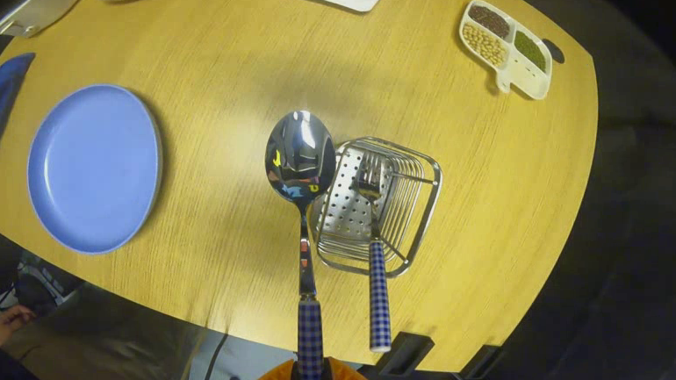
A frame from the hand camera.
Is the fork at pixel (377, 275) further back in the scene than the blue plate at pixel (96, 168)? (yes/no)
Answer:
no
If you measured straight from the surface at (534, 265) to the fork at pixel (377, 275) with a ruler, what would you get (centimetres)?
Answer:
32.5 cm
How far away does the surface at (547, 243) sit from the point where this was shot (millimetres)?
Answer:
353 mm
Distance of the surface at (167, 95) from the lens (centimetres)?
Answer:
25.4 cm
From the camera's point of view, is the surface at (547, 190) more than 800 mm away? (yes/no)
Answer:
no
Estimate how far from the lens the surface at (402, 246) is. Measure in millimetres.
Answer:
313 mm
